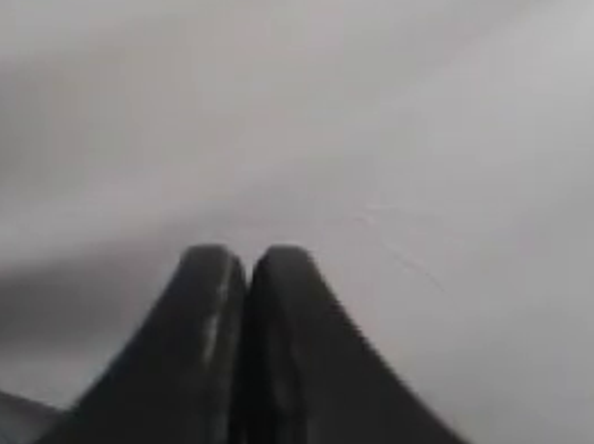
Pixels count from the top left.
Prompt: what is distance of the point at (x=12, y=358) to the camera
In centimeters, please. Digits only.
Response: 104.3

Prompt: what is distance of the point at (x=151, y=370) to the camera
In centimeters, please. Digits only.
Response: 9.1

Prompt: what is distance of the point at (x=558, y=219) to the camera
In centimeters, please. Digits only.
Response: 89.1

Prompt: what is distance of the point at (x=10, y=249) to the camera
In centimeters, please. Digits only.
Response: 100.5

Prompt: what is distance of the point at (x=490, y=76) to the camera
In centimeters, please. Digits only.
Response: 88.7

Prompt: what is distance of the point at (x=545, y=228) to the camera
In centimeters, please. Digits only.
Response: 89.8

